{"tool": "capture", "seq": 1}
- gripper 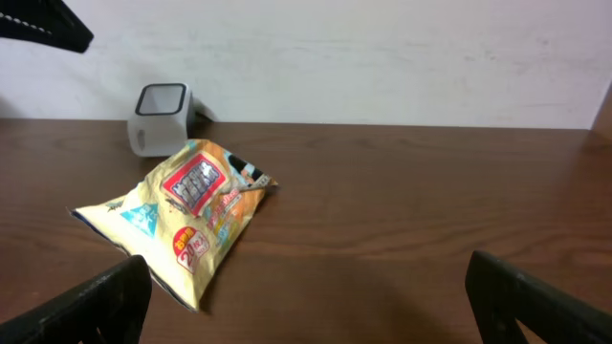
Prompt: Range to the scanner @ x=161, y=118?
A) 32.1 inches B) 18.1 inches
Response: B

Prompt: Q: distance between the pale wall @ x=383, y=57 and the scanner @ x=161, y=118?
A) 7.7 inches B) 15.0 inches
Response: B

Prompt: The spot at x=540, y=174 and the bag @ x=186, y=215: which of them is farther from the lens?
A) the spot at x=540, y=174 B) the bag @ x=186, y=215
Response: A

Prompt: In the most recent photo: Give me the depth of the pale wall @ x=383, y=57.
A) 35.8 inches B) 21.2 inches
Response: B

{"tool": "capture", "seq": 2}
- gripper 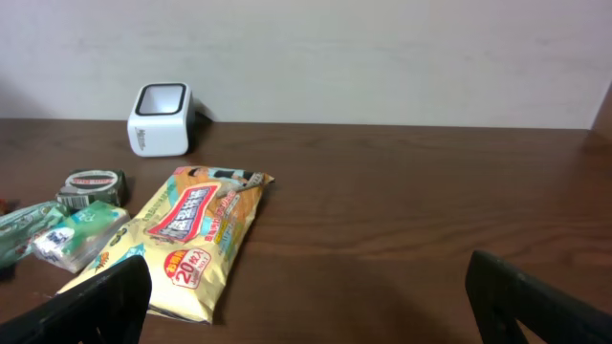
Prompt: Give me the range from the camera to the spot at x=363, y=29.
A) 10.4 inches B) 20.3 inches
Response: B

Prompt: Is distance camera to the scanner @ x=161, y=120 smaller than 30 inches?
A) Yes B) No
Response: A

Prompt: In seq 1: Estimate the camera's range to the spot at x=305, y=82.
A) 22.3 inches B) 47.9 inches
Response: A

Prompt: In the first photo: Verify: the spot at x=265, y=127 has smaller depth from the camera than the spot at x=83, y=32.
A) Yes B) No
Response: B

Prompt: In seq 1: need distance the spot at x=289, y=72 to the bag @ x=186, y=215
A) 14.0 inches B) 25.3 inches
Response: A

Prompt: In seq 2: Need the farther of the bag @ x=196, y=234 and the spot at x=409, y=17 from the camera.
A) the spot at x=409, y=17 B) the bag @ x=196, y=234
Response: A

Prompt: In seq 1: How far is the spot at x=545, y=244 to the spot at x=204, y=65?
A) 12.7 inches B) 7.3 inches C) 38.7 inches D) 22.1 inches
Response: D

